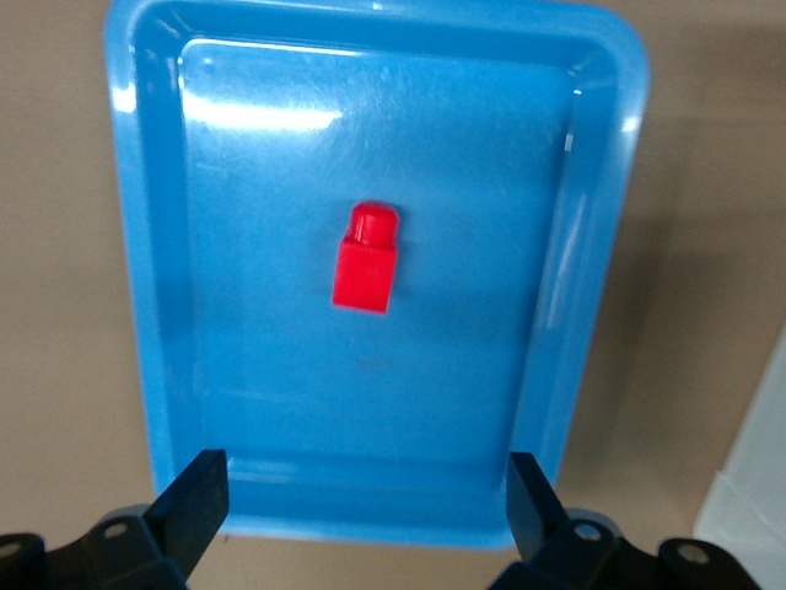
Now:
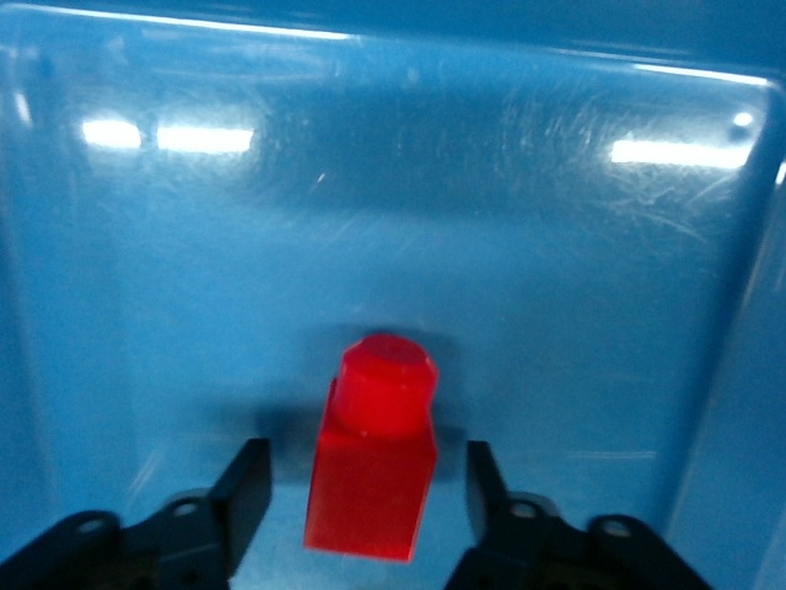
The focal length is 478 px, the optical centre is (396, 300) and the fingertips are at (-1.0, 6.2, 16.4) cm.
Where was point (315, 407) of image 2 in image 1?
[336, 245]
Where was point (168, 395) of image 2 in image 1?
[261, 239]
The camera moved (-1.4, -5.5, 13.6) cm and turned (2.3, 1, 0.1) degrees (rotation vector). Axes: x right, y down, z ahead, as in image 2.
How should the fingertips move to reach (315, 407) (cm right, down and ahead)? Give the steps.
Same point in image 1: (336, 245)
Lens distortion: small
Without the rotation = (336, 245) rotated by (-2.3, -1, -0.1) degrees = (328, 264)
Parallax in y = 264 − 407 = -143 px
Pixels from centre = 264 − 300 = -36 px
Depth = (focal length × move down − pixels from centre × move ahead) ÷ parallax = (478 × (-5.5) − (-36) × 13.6) ÷ (-143) = (-2629 − (-489.6)) ÷ (-143) = -2139.4 ÷ (-143) = 15.0 cm
Right of the camera = (x − centre x) × depth ÷ focal length = (315 − 396) × 15.0 ÷ 478 = -2.5 cm
Down from the camera = (y − centre y) × depth ÷ focal length = (407 − 300) × 15.0 ÷ 478 = 3.4 cm
Offset = (right, down, depth) − fingertips = (-2.5, 3.4, 15.0) − (-1.0, 6.2, 16.4) = (-1.5, -2.8, -1.4) cm
If I closed now, would that point be between the fingertips? no
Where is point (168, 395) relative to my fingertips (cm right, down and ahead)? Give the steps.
Same point in image 1: (261, 239)
Lens distortion: small
Without the rotation = (261, 239) rotated by (-2.3, -1, -0.1) degrees = (252, 258)
Parallax in y = 258 − 395 = -137 px
Pixels from centre = 258 − 300 = -42 px
Depth = (focal length × move down − pixels from centre × move ahead) ÷ parallax = (478 × (-5.5) − (-42) × 13.6) ÷ (-137) = (-2629 − (-571.2)) ÷ (-137) = -2057.8 ÷ (-137) = 15.0 cm
Right of the camera = (x − centre x) × depth ÷ focal length = (168 − 396) × 15.0 ÷ 478 = -7.2 cm
Down from the camera = (y − centre y) × depth ÷ focal length = (395 − 300) × 15.0 ÷ 478 = 3.0 cm
Offset = (right, down, depth) − fingertips = (-7.2, 3.0, 15.0) − (-1.0, 6.2, 16.4) = (-6.2, -3.2, -1.4) cm
If I closed now, would that point be between the fingertips? no
